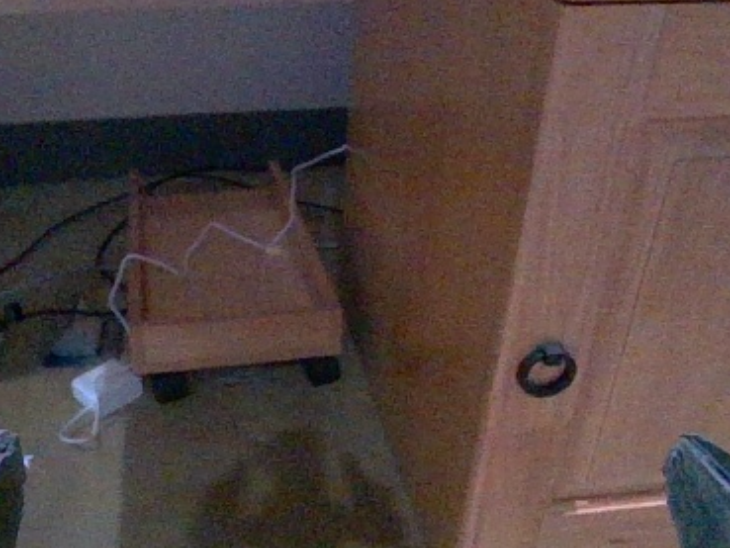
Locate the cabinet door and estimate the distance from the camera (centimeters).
(709, 299), 55.8cm
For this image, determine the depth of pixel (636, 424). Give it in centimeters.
Estimated at 60.6cm.
